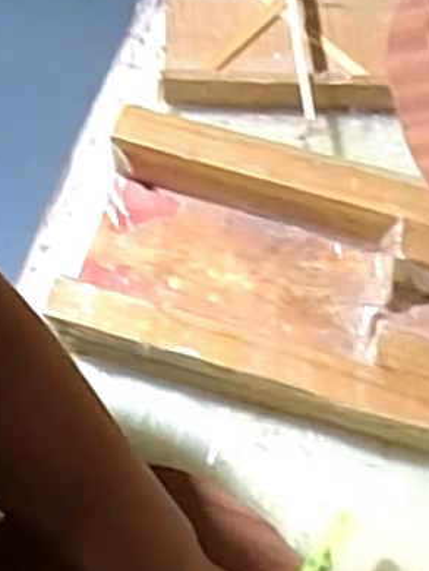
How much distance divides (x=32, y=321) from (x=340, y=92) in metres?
0.346

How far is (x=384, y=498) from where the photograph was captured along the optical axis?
544 millimetres

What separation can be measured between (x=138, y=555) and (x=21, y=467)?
7.1cm

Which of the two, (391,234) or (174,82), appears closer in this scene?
(391,234)

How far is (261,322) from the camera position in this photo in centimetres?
57.9

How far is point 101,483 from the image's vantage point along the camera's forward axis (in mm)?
409

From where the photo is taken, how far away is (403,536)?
533 millimetres

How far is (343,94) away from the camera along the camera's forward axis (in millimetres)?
645

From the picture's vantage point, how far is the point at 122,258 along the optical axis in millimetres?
597

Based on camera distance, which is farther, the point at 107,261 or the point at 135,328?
the point at 107,261

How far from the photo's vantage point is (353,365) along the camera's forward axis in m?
0.515

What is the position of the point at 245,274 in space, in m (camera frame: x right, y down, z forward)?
(0.022, -0.008, 0.592)

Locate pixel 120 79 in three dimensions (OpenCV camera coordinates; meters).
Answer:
(-0.075, -0.167, 0.679)

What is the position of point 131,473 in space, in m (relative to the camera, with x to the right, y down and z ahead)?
(-0.041, 0.092, 0.414)

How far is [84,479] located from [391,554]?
228mm

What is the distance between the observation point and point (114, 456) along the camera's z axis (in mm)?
413

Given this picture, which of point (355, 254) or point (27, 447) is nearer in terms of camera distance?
point (27, 447)

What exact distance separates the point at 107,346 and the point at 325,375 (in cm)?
14.3

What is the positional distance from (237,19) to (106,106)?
0.445ft

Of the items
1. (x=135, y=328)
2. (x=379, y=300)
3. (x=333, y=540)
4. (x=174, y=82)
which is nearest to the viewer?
(x=333, y=540)

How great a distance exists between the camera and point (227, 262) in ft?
1.954

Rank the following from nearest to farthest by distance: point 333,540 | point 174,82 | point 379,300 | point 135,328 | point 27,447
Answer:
point 27,447, point 333,540, point 135,328, point 379,300, point 174,82

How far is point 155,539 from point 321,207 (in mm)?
265
